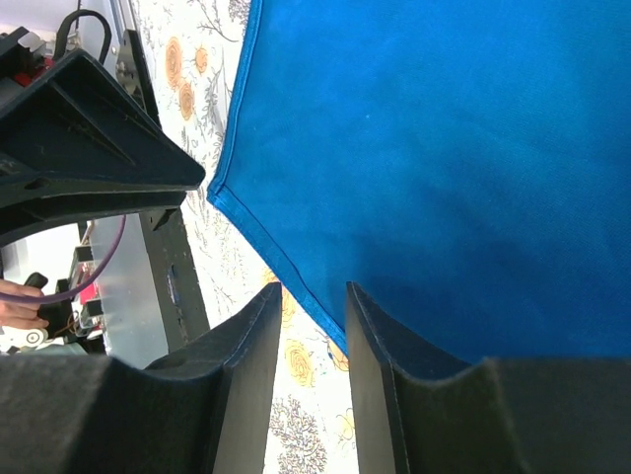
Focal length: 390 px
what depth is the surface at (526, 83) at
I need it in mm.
Roughly 110 mm
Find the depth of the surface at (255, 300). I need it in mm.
Roughly 122 mm
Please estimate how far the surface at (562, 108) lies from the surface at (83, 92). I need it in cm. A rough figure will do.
Roughly 19 cm
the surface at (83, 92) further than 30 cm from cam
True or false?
False
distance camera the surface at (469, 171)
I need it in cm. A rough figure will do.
Roughly 13 cm
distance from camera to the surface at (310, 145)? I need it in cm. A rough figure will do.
Roughly 19 cm
